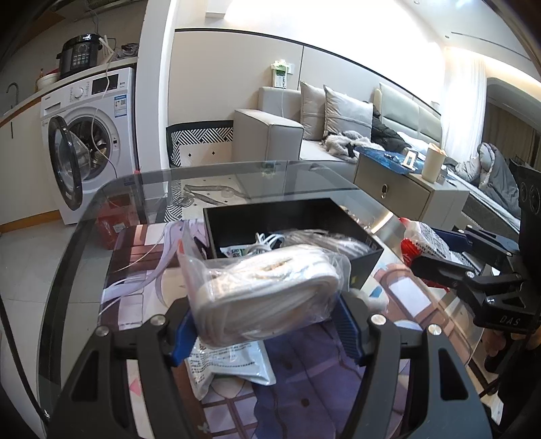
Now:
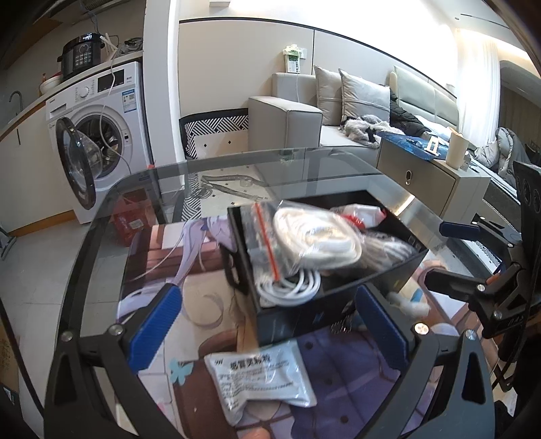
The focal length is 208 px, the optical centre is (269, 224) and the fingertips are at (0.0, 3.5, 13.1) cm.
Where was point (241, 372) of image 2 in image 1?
[209, 352]
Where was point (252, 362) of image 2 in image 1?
[219, 343]
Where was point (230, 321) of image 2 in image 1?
[201, 308]
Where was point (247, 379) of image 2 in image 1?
[214, 357]
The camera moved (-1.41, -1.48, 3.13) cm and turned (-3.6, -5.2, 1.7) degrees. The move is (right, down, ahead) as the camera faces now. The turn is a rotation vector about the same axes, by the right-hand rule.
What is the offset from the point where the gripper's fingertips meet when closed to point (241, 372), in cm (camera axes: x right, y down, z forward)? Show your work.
In image 1: (209, 352)
Lens distortion: too large to triangulate
Estimated depth: about 14.0 cm
Right of the camera: about -2.3 cm
Down from the camera: about 12.4 cm
Offset = (right, down, depth) - fingertips = (-2.3, 12.4, 14.0) - (0.0, 3.5, 13.1) = (-2.3, 8.9, 0.9) cm
Between the fingers? no
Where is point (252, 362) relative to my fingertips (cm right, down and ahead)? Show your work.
In image 1: (219, 343)
Lens distortion: too large to triangulate
Estimated depth: about 14.7 cm
Right of the camera: about -1.4 cm
Down from the camera: about 11.6 cm
Offset = (right, down, depth) - fingertips = (-1.4, 11.6, 14.7) - (0.0, 3.5, 13.1) = (-1.4, 8.1, 1.6) cm
Between the fingers? no
